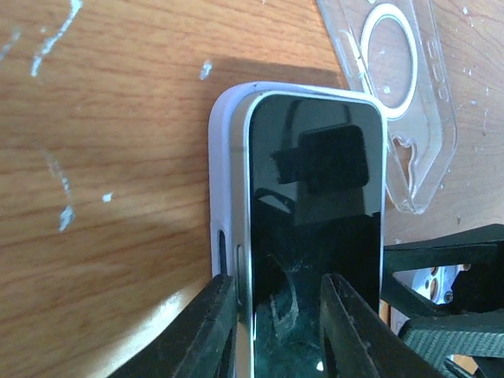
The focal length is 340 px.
If I poke the case @ [373, 3] on its left side, will it slide toward the centre of the photo?
Options: no | yes
no
Would the case @ [373, 3] get closer to the centre if the camera's view shifted left?
Options: yes | no
no
